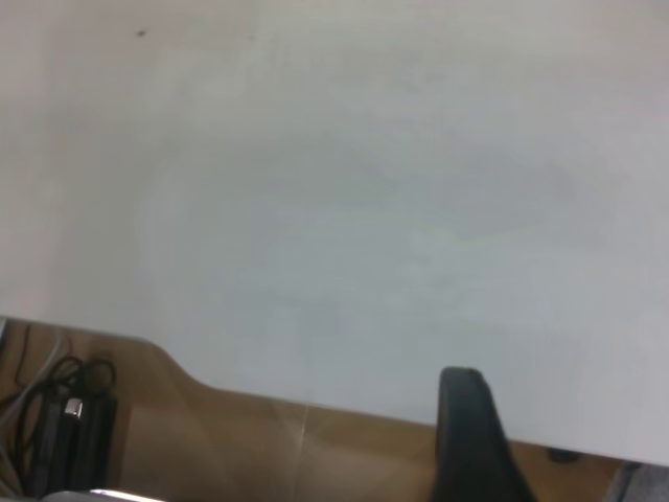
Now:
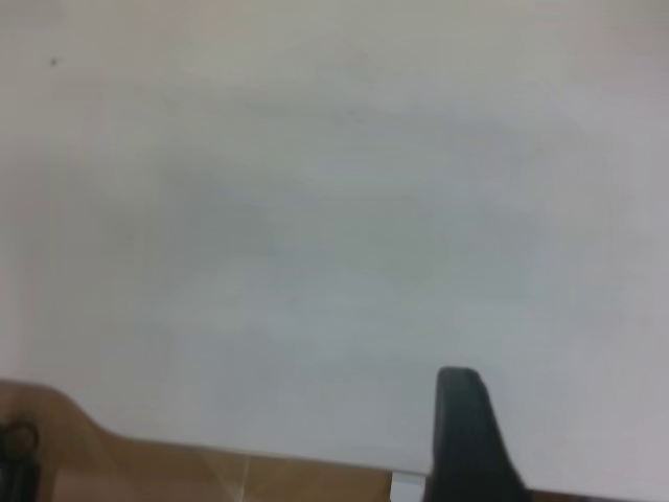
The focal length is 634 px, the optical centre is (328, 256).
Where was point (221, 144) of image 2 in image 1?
[299, 115]
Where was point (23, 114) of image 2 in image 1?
[114, 85]
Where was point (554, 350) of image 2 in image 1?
[622, 322]
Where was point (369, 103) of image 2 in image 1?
[444, 72]
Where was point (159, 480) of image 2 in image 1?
[226, 417]
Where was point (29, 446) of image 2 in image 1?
[107, 381]
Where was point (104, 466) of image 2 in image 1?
[175, 403]
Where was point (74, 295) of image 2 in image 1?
[167, 258]
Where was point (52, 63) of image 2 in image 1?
[139, 34]
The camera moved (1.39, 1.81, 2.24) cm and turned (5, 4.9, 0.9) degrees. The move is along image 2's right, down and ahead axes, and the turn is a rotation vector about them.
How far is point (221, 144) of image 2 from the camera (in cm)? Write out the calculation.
Match in image 1: (299, 115)
Lens distortion: small
Without the rotation = (299, 115) rotated by (-5, -4.9, -0.9) degrees = (243, 172)
Shift in y = 172 - 144 = 28 px
Pixels from centre = 172 - 256 = -84 px
Depth = (focal length * move down - pixels from centre * move ahead) / shift = (634 * 1.81 - (-84) * 2.24) / 28 = (1147.54 - (-188.16)) / 28 = 1335.7 / 28 = 47.7 cm
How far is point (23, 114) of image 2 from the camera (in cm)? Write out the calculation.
Match in image 1: (114, 85)
Lens distortion: small
Without the rotation = (114, 85) rotated by (-5, -4.9, -0.9) degrees = (54, 142)
Shift in x = 54 - 23 = 31 px
Pixels from centre = 54 - 328 = -274 px
Depth = (focal length * move right - pixels from centre * move ahead) / shift = (634 * 1.39 - (-274) * 2.24) / 31 = (881.26 - (-613.76)) / 31 = 1495.02 / 31 = 48.2 cm
